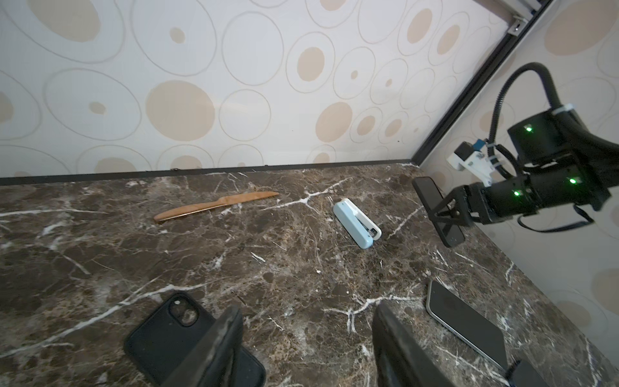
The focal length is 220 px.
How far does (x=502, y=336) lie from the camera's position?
39.2 cm

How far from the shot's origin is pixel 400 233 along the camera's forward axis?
0.497 m

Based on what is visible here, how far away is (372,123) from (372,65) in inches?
6.02

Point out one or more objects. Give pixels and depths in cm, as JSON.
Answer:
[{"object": "black phone case", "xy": [168, 331], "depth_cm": 25.2}]

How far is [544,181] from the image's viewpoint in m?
0.311

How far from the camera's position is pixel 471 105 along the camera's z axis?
67.1 cm

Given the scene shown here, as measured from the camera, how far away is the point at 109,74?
302 mm

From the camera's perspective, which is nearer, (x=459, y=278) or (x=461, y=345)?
(x=461, y=345)

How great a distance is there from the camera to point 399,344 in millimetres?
70

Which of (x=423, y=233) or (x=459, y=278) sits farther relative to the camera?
(x=423, y=233)

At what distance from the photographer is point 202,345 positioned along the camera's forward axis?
7.0cm

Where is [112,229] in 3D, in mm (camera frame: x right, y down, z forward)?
(-276, 48, 308)

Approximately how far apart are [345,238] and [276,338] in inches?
8.28

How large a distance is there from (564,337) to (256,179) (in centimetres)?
70.6

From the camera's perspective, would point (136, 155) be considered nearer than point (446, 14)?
Yes

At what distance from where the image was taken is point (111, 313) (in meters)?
0.249

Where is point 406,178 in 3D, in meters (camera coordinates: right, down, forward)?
(0.311, -0.043, 0.672)

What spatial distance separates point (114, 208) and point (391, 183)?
2.010ft
